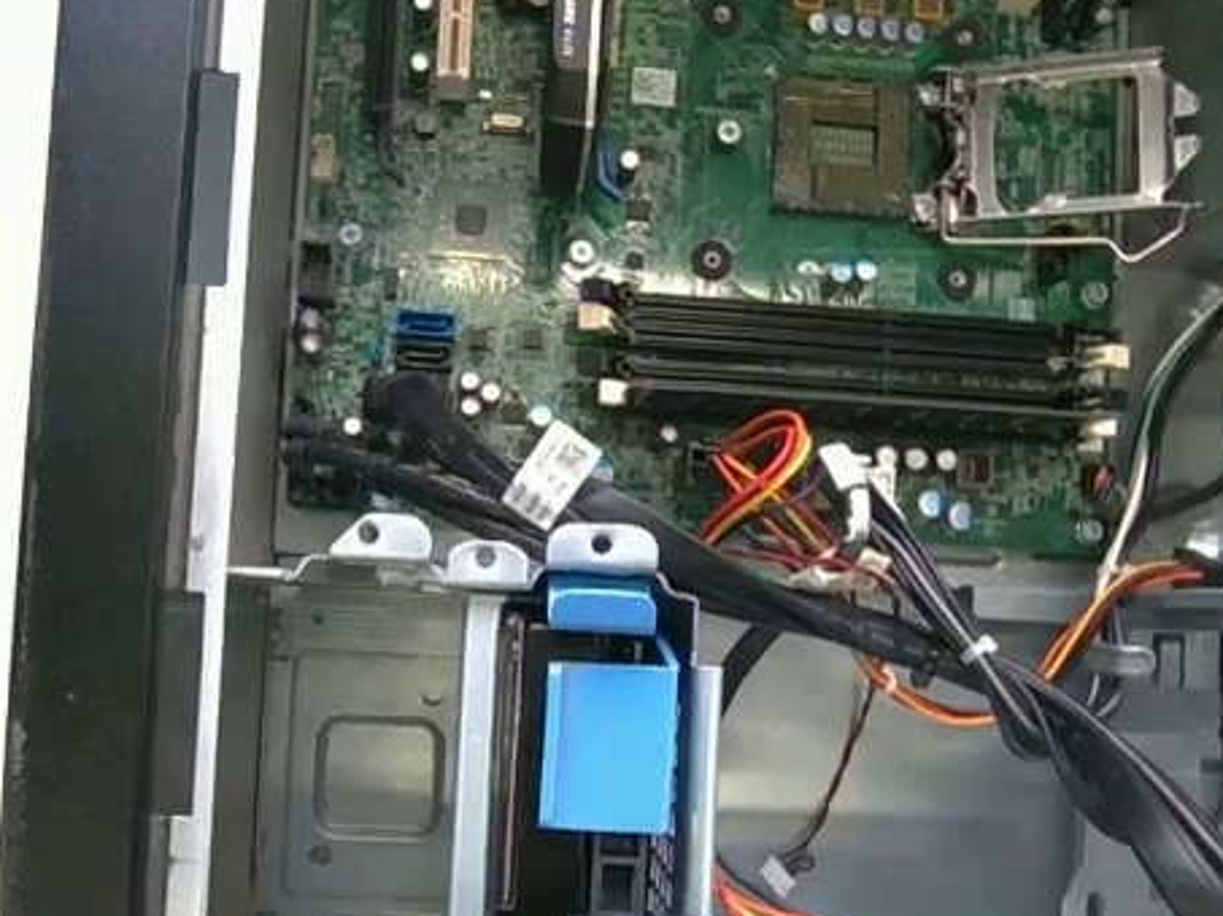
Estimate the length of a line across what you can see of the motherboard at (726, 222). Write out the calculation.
Real span: about 22.6 cm
Opposite edges: (304, 220), (1082, 225)
Span in the image = sqrt((1082 - 304)^2 + (225 - 220)^2) = 778 px
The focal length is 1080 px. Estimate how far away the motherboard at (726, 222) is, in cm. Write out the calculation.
Depth = focal length * real span / span in the image = 1080 * 22.6 / 778 = 31.4 cm
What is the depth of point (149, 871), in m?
0.149
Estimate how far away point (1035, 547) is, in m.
0.320
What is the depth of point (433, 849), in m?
0.315
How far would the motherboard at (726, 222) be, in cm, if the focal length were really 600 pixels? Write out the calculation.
Depth = focal length * real span / span in the image = 600 * 22.6 / 778 = 17.4 cm
